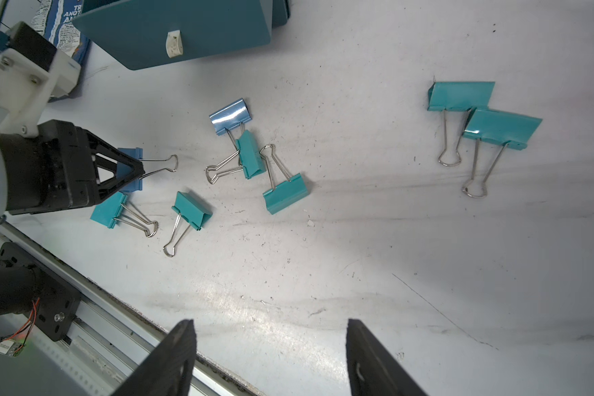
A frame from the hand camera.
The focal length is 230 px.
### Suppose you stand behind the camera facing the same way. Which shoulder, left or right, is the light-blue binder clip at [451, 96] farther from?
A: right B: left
B

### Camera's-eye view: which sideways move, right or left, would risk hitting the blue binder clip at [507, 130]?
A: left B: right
B

